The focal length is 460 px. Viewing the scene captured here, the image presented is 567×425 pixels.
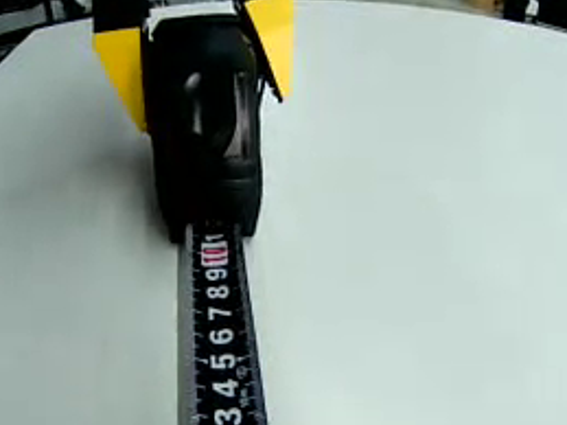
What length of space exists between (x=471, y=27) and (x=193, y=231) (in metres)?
0.516

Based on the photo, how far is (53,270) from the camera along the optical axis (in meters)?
0.185

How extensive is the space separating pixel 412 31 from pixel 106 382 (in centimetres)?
47.5

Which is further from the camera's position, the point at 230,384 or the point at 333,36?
the point at 333,36

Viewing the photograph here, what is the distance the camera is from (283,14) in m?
0.191

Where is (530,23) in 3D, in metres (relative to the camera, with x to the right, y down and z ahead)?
(2.500, -1.946, 3.910)

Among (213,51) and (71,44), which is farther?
(71,44)

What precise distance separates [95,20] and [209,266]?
0.378 feet

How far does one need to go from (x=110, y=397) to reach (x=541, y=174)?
276mm

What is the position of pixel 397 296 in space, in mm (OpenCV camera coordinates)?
(47, 33, 183)

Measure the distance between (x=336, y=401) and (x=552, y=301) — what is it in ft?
0.383

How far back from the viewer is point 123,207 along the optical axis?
0.722 feet

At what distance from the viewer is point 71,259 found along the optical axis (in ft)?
0.624

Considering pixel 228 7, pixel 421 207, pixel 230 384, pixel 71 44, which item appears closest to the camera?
pixel 230 384

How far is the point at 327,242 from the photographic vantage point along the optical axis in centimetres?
20.6

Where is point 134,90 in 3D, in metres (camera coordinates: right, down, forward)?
(-0.062, -0.053, 0.186)

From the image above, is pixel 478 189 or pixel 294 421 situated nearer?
pixel 294 421

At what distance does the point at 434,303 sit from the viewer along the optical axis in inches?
7.15

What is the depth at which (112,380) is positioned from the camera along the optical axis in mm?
146

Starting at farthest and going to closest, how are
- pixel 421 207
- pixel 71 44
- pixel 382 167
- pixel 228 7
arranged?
pixel 228 7, pixel 71 44, pixel 382 167, pixel 421 207

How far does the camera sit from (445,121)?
309 millimetres

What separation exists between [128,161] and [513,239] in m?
0.212

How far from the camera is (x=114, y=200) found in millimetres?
225
